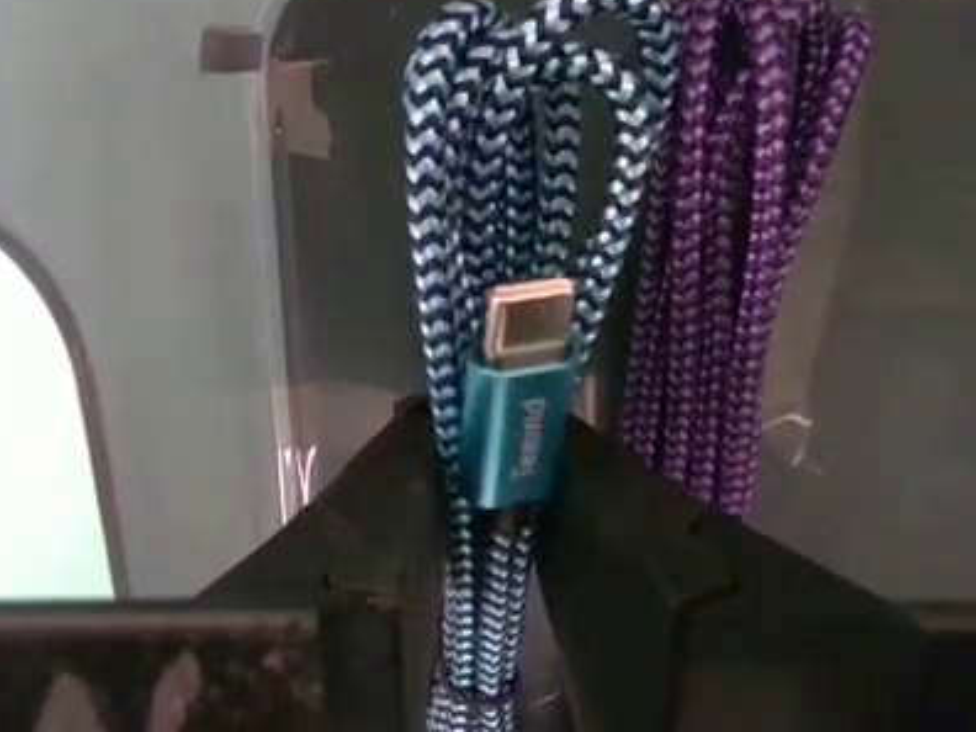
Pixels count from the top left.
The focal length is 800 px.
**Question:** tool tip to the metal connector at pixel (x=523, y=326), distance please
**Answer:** 31 mm

